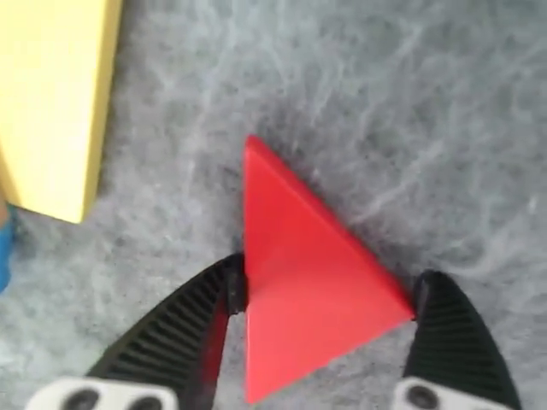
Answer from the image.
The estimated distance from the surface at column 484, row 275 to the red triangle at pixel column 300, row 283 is 5.4cm.
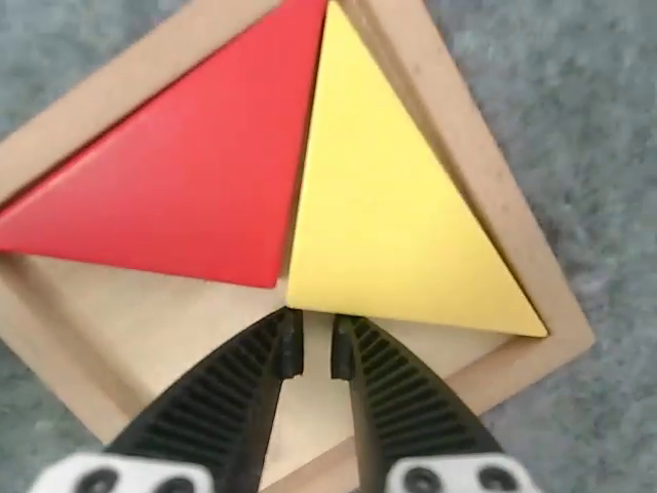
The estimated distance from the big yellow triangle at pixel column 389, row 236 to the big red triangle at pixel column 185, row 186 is 4.8cm.
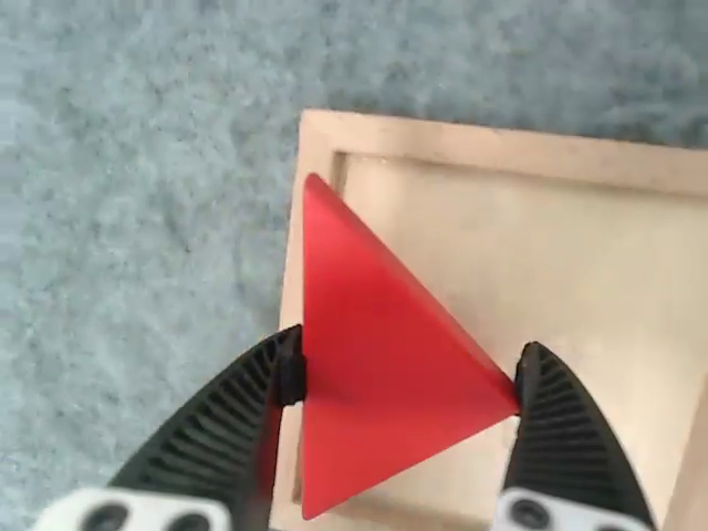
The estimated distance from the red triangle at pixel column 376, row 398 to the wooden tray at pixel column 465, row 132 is 6.7cm.
